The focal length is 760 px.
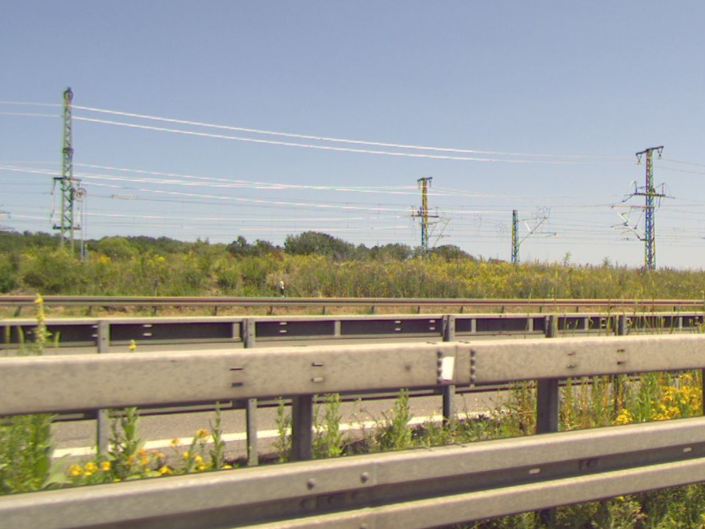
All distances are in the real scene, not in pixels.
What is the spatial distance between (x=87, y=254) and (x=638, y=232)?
45976mm

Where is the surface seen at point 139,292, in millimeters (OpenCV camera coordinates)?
(-6886, 892, 26083)

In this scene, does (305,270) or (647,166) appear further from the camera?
(647,166)

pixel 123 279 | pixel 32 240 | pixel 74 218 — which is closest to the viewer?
pixel 123 279

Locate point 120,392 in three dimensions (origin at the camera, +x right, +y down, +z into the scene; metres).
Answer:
(-0.82, 0.44, 2.85)

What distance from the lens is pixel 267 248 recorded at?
3361cm

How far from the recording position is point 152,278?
30.0 metres

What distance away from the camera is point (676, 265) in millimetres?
44315

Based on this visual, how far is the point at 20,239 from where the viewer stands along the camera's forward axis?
3423cm

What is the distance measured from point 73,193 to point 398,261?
20711 mm

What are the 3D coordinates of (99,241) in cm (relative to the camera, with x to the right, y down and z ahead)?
(-970, -84, 3107)

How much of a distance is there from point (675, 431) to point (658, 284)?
40.4m

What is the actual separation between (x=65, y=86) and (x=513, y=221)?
42.6 metres

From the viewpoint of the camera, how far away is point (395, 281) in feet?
109

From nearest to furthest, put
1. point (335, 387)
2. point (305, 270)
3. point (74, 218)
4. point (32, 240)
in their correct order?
point (335, 387)
point (305, 270)
point (32, 240)
point (74, 218)

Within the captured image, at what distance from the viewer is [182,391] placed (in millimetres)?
2952

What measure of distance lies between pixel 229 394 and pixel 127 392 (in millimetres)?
363

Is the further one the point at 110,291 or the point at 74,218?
the point at 74,218

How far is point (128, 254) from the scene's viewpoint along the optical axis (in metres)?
32.3

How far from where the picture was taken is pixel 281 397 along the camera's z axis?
10.5ft

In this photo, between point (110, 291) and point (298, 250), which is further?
point (298, 250)

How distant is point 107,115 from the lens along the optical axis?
47.7 meters

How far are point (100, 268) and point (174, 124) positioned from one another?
21.0m
